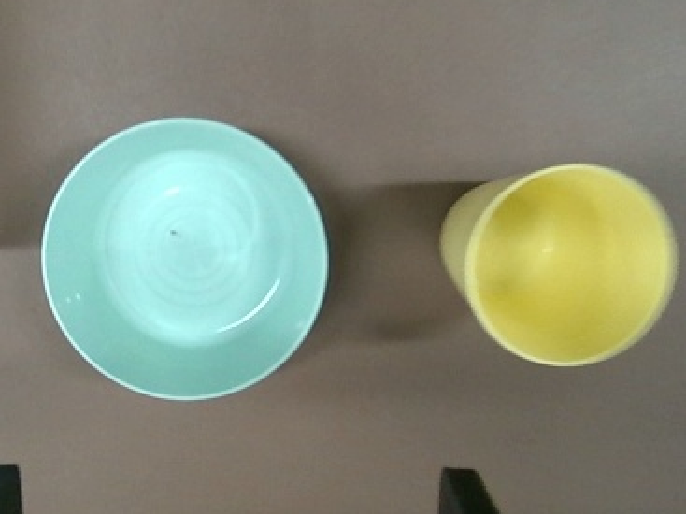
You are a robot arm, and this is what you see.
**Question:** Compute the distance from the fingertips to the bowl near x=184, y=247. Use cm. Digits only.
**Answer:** 19.0

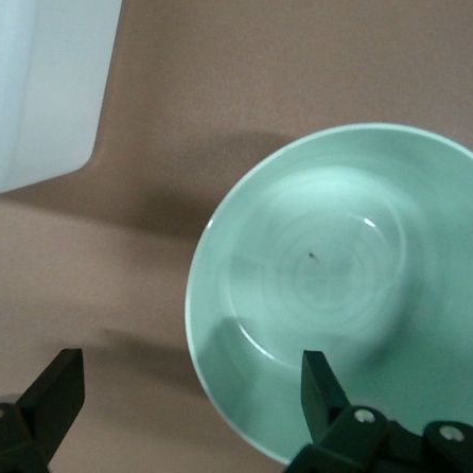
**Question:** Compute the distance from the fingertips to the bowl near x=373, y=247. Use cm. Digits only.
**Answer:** 9.4

